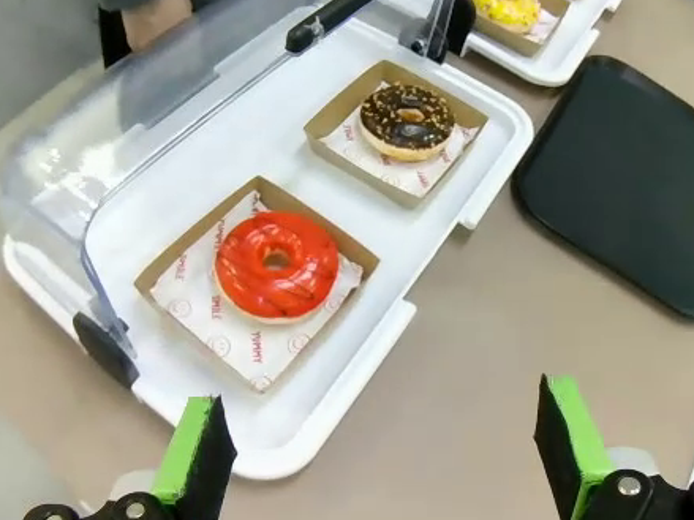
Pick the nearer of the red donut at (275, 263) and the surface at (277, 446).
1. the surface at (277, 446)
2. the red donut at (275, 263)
1. the surface at (277, 446)
